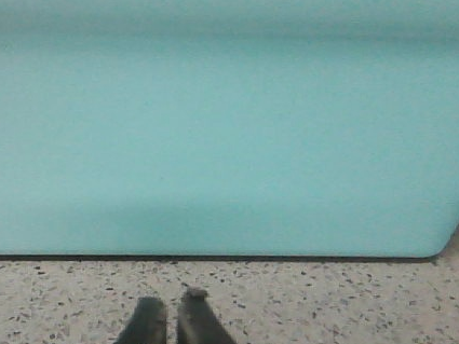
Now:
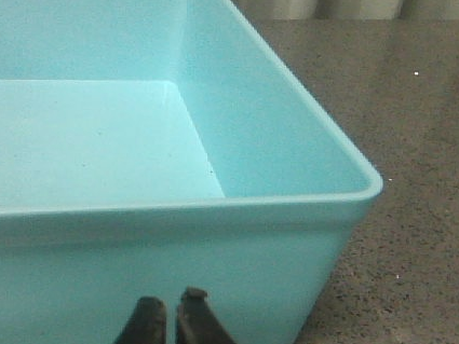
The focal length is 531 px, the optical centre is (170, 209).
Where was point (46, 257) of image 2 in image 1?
[181, 51]
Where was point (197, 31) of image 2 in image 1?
out of view
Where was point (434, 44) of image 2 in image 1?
out of view
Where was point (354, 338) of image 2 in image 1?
out of view
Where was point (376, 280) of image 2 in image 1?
out of view
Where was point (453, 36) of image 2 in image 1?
out of view
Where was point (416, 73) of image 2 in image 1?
out of view
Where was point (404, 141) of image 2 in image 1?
out of view
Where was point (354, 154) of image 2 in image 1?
out of view
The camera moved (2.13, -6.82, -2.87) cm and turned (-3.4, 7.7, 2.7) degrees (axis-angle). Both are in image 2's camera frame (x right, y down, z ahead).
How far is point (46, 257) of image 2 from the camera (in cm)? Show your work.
Same point in image 1: (181, 51)
Lens distortion: small
Corrected for the turn = (181, 51) rotated by (3.4, -7.7, -2.7) degrees = (100, 16)
Shift in y = 16 - 257 = -241 px
Pixels from centre = 16 - 209 = -193 px
Depth = (focal length * move down - pixels from centre * move ahead) / shift = (531 * (-6.82) - (-193) * (-2.87)) / (-241) = (-3621.42 - 553.91) / (-241) = -4175.33 / (-241) = 17.3 cm
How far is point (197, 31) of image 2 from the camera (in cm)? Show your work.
Same point in image 1: out of view, so can't triangulate
Estimated depth: about 39.7 cm
